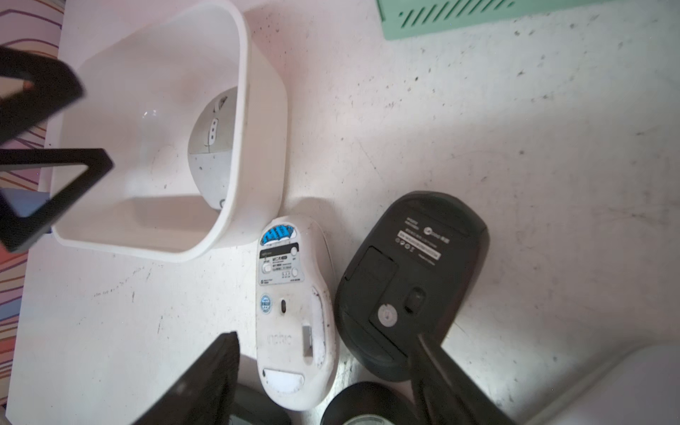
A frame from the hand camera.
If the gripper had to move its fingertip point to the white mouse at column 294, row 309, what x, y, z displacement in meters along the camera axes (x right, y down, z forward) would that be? (-0.021, 0.003, 0.046)
